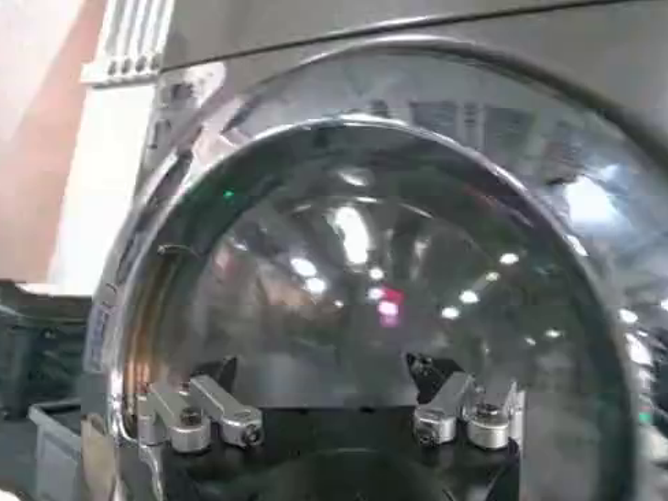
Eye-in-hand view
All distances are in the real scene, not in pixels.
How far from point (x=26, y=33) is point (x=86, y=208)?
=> About 0.68 meters
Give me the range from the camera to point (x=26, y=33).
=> About 1.34 meters
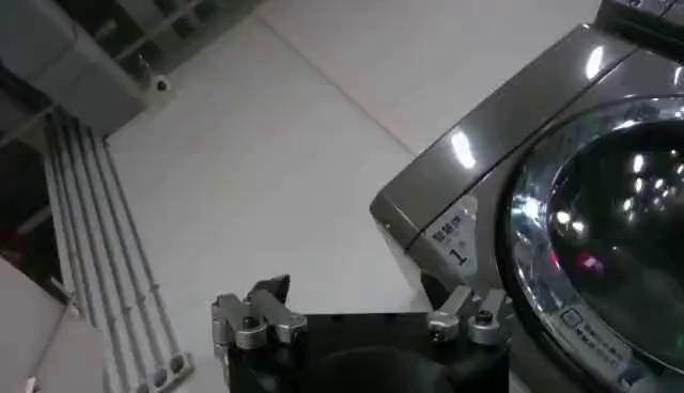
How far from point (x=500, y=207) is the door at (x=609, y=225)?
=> About 0.19 meters
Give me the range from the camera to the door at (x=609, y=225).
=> About 0.63 meters
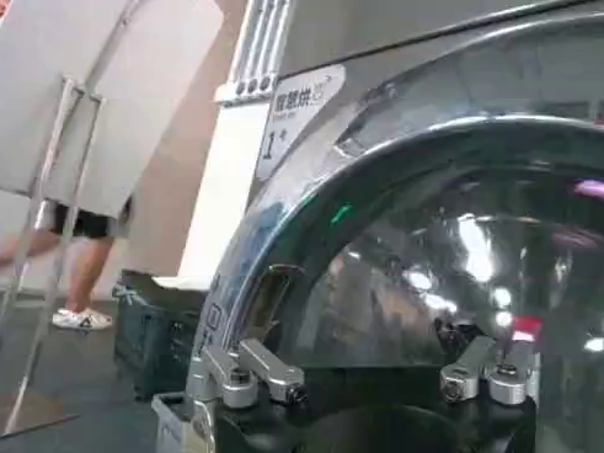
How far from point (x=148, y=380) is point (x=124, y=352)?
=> About 0.25 meters
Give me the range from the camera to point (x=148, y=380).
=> About 1.49 meters
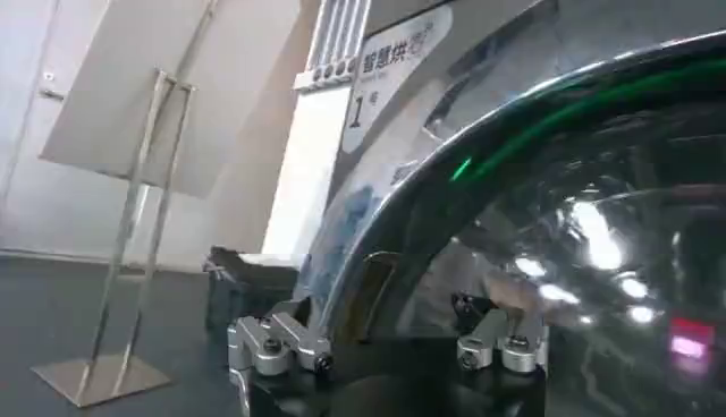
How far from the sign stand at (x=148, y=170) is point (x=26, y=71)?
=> About 1.81 meters
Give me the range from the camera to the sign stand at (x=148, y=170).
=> About 1.31 meters
